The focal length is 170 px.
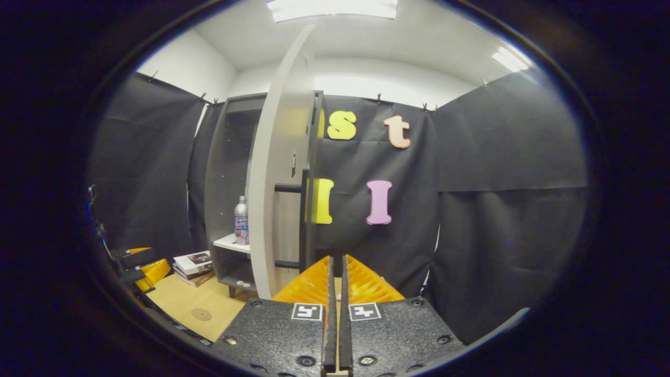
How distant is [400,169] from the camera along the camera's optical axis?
1.151m

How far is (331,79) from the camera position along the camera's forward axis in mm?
1280

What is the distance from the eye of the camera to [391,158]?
1184mm

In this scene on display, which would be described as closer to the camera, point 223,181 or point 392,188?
point 223,181

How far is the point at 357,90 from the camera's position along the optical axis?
125.6 centimetres

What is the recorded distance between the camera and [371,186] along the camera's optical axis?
1153 mm

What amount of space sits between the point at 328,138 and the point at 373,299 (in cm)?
121.5

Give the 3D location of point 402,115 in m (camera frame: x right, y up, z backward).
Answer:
(0.537, 0.706, -1.181)

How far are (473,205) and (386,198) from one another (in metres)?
0.609

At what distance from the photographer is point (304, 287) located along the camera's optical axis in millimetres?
86

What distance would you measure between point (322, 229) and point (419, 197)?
760mm

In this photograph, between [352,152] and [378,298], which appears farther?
[352,152]

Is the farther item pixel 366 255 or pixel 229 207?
pixel 366 255

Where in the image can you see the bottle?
(241, 221)

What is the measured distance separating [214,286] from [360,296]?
877mm

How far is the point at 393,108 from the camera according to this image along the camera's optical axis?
3.884 ft

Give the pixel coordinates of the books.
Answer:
(192, 261)

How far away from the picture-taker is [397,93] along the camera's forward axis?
1247mm

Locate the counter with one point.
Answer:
(194,299)

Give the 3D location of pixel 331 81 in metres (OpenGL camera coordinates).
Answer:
(-0.044, 1.184, -1.277)

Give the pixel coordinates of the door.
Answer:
[280, 173]
